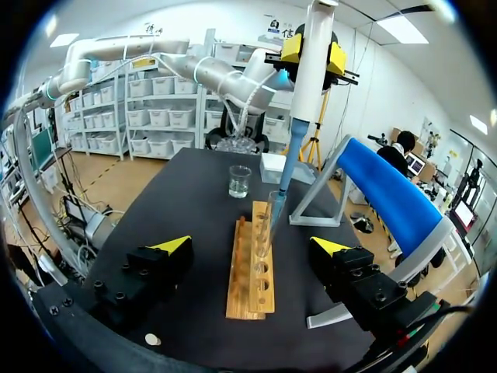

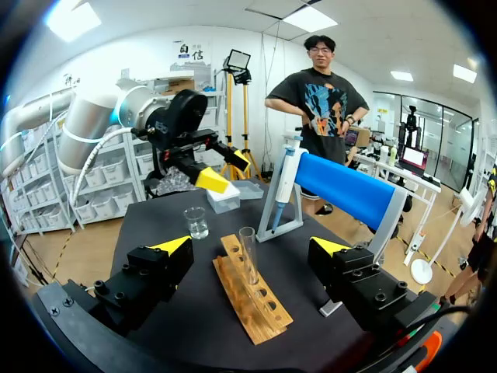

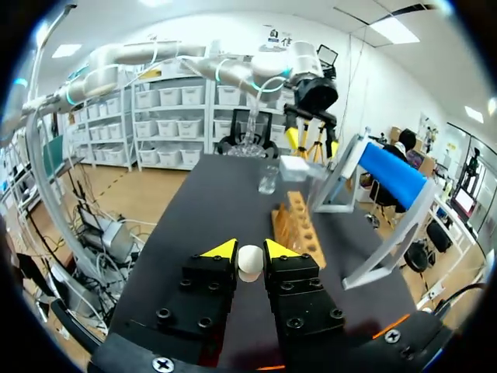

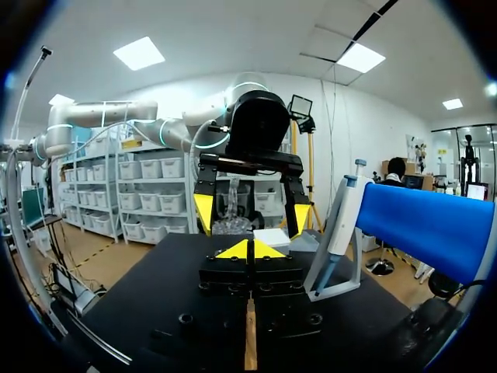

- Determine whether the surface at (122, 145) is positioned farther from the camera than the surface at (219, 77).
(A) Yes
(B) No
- (B)
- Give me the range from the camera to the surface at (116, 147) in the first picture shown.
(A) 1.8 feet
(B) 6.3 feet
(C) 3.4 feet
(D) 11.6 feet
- (B)
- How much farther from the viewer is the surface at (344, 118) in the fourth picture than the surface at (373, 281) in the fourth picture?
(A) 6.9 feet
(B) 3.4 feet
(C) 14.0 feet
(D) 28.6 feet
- (A)
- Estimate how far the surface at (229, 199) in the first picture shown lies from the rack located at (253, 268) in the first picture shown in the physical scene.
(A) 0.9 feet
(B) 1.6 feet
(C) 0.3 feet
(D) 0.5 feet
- (A)
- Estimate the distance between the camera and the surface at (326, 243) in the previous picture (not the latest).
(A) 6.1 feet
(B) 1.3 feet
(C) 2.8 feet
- (B)
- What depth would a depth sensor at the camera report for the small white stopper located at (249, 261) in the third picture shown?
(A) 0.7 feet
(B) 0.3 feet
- (B)
